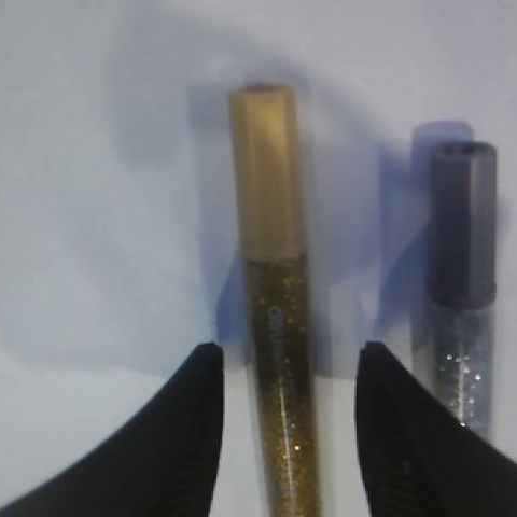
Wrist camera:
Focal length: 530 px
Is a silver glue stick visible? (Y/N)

Y

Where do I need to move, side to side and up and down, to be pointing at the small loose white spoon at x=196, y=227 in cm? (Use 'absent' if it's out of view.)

absent

